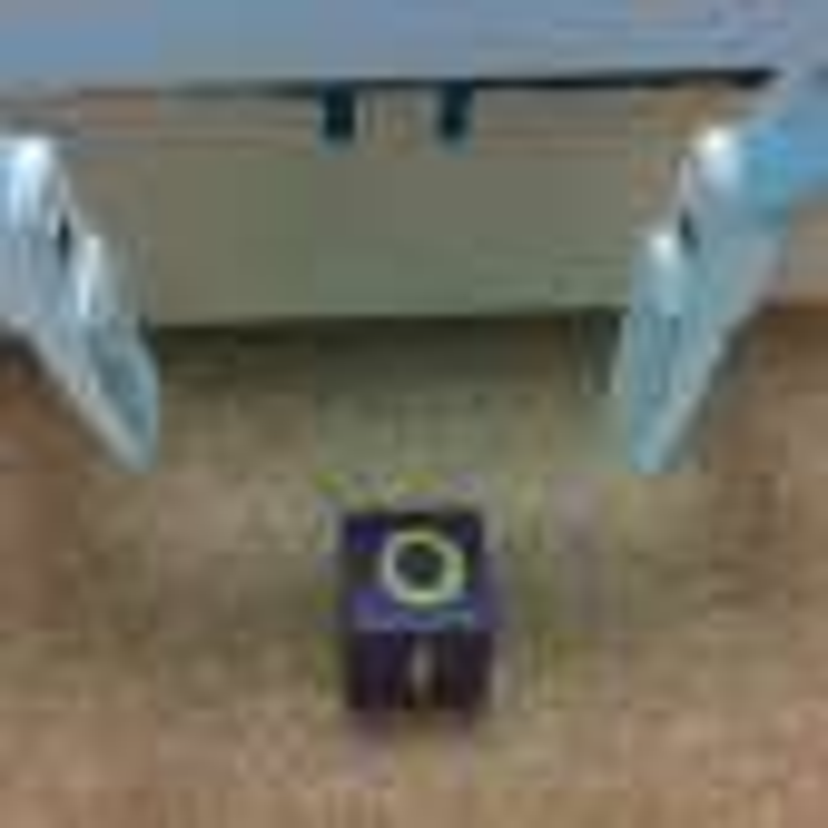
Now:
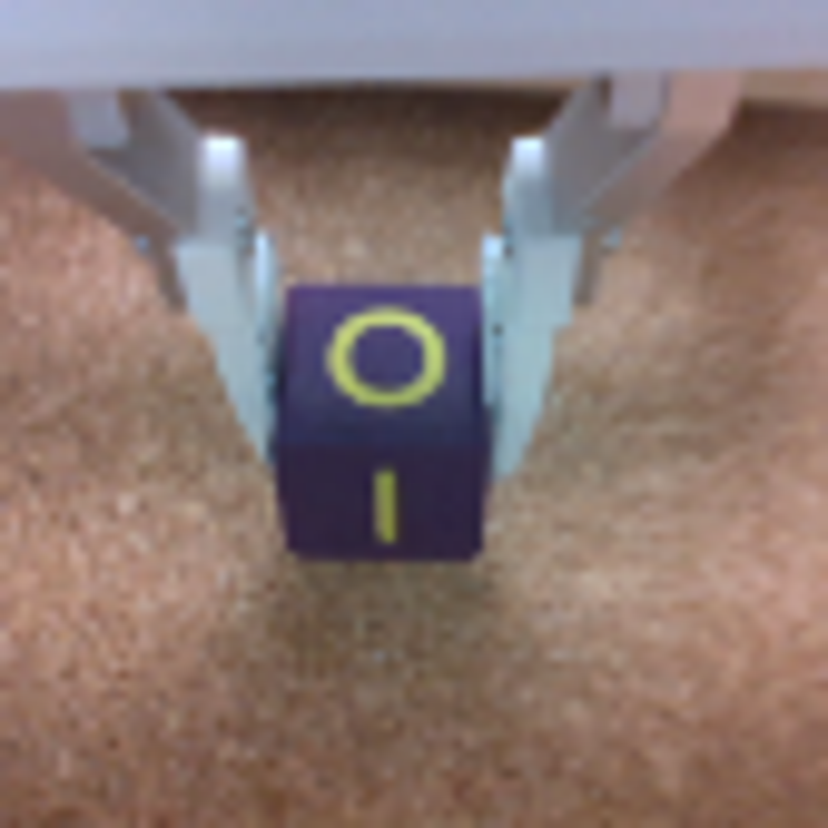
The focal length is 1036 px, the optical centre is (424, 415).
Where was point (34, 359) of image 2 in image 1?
[167, 588]
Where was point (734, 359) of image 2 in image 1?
[742, 520]
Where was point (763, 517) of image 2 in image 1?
[796, 654]
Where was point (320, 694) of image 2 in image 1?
out of view
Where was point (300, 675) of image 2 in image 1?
out of view
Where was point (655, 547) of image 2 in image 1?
[716, 691]
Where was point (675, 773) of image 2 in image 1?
out of view
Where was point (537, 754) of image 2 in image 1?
out of view
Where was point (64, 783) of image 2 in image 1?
out of view
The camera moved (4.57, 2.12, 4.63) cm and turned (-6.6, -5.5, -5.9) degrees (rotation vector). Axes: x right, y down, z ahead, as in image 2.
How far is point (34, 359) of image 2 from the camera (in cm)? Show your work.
In image 1: (167, 588)
Lens distortion: small
Without the rotation = (167, 588) rotated by (6.6, 5.5, 5.9) degrees = (263, 444)
Shift in x = 263 - 34 = 229 px
Pixels from centre = 263 - 424 = -161 px
Depth = (focal length * move right - pixels from centre * move ahead) / shift = (1036 * 4.57 - (-161) * 4.63) / 229 = (4734.52 - (-745.43)) / 229 = 5479.95 / 229 = 23.9 cm
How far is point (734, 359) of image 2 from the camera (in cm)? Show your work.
In image 1: (742, 520)
Lens distortion: small
Without the rotation = (742, 520) rotated by (6.6, 5.5, 5.9) degrees = (845, 440)
Shift in x = 845 - 734 = 111 px
Pixels from centre = 845 - 424 = 421 px
Depth = (focal length * move right - pixels from centre * move ahead) / shift = (1036 * 4.57 - 421 * 4.63) / 111 = (4734.52 - 1949.23) / 111 = 2785.29 / 111 = 25.1 cm
